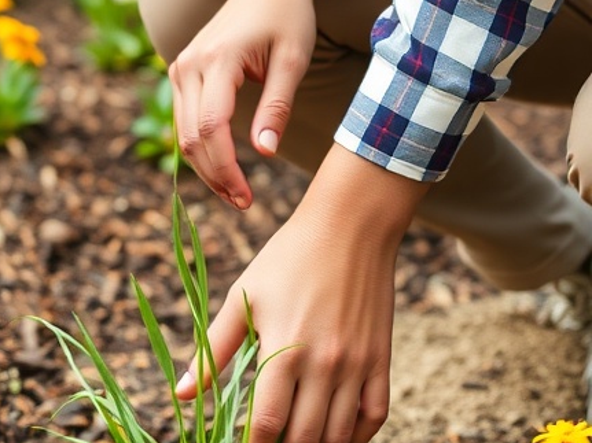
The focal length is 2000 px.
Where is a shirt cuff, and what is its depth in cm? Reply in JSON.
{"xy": [407, 124], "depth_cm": 140.2}
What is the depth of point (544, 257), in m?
1.86
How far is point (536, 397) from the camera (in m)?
1.89
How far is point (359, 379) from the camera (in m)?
1.44
